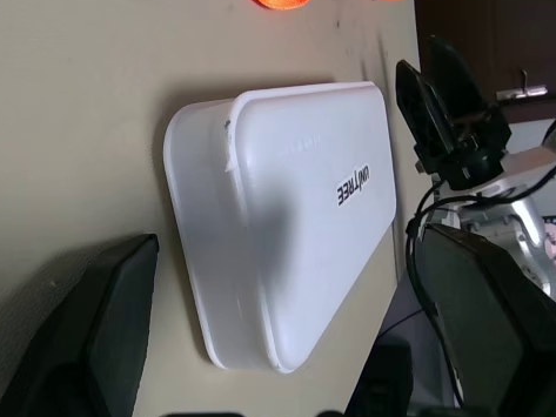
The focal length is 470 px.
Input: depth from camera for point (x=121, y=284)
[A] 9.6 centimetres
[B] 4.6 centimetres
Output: A
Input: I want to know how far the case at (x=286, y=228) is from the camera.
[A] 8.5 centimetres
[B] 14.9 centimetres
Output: B
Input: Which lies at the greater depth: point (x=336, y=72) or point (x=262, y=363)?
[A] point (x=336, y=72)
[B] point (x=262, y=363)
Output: A
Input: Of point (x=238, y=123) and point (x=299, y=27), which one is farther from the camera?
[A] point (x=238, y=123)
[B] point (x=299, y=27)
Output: B
